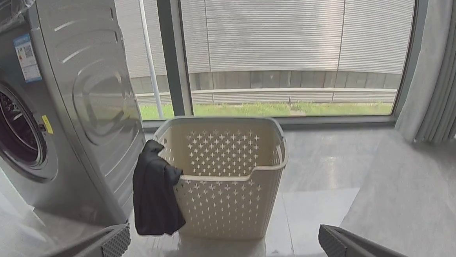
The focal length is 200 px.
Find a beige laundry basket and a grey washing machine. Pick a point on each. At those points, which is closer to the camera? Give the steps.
Beige laundry basket: at (232, 161), depth ≈ 75.6 cm
Grey washing machine: at (39, 62), depth ≈ 35.6 cm
Compare the depths: 35.6 < 75.6
Closer: grey washing machine
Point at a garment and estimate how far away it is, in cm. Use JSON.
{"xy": [154, 180], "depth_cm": 47.6}
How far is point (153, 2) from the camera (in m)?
0.922
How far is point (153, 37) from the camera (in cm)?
102.0
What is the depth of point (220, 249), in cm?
61.3
